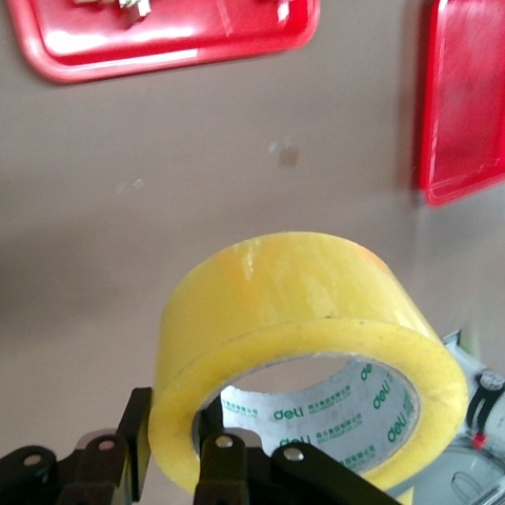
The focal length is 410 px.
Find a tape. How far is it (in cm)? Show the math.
Pixel: (281, 297)
Edge pixels: (157, 363), (452, 359)
Apparent span = sqrt((452 - 157)^2 + (363 - 359)^2) = 295 px
Real span: about 9.4 cm
Depth = focal length * real span / apparent span = 410 * 9.4 / 295 = 13.1 cm
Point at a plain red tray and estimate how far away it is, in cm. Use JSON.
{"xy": [74, 42], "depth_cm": 40.6}
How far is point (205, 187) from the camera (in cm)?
52.2
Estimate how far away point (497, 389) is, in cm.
62.3
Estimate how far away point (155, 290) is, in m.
0.535
